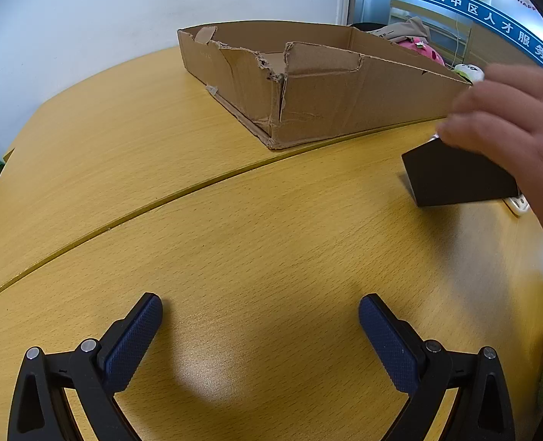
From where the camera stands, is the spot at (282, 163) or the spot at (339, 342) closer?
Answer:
the spot at (339, 342)
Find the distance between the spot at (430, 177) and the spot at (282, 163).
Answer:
roughly 4.3 in
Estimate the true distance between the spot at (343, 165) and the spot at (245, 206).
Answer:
roughly 3.4 in
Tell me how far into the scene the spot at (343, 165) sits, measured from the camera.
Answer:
roughly 6.9 in
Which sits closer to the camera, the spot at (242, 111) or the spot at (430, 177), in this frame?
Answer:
the spot at (430, 177)
